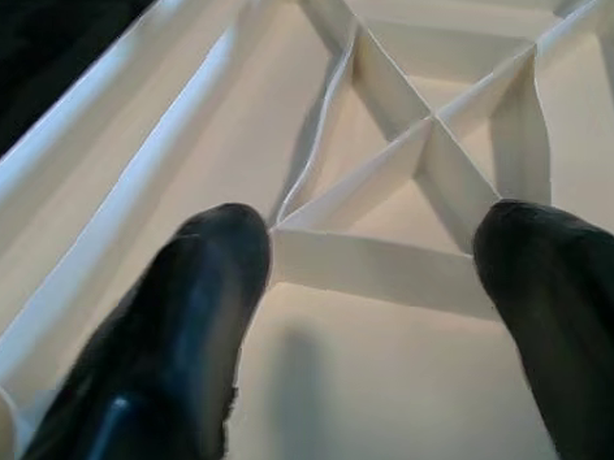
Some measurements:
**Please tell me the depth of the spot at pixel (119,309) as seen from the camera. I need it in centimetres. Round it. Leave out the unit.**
7

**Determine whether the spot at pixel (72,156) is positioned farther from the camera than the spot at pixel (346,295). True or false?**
True.

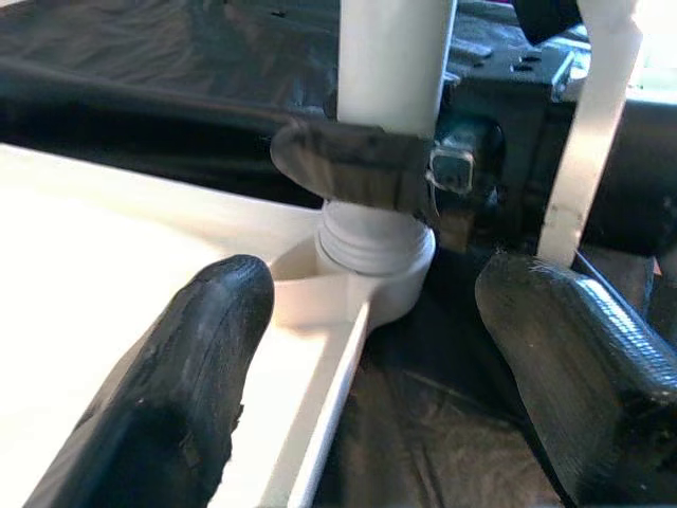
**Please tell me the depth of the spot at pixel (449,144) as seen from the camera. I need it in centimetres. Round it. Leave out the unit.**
13

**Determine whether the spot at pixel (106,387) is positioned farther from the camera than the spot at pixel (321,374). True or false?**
False.

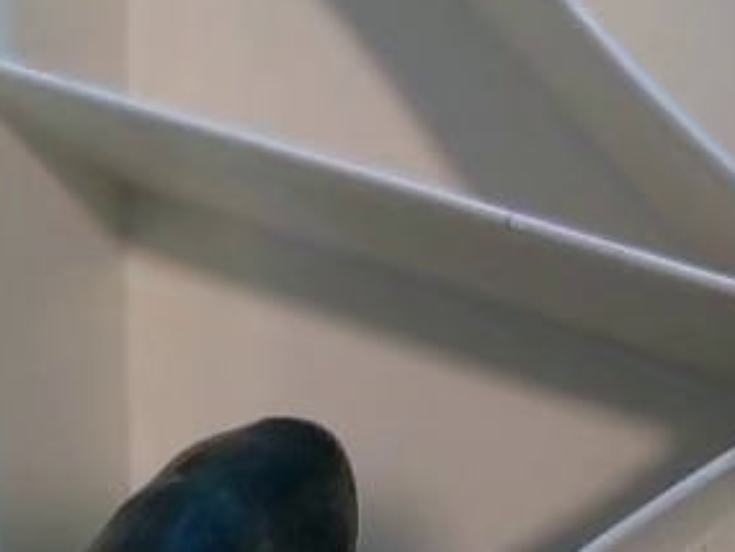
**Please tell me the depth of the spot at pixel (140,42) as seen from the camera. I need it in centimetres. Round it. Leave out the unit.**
15

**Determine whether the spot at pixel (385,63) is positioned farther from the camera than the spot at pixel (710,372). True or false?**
True.

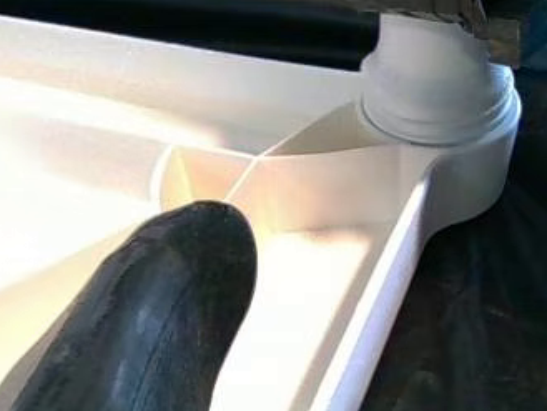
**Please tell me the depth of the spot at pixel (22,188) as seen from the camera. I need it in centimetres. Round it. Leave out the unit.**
25

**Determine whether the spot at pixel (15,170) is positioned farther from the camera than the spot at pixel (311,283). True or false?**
True.

